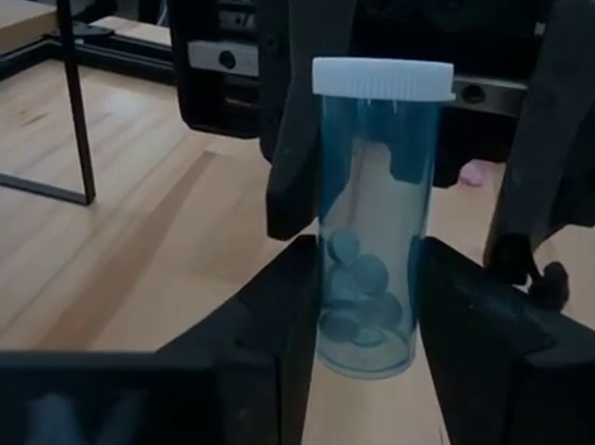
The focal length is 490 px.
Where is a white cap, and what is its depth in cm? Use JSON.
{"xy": [348, 77], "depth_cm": 8.8}
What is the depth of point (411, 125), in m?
0.091
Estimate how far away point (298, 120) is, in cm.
10.5
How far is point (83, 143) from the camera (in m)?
0.348
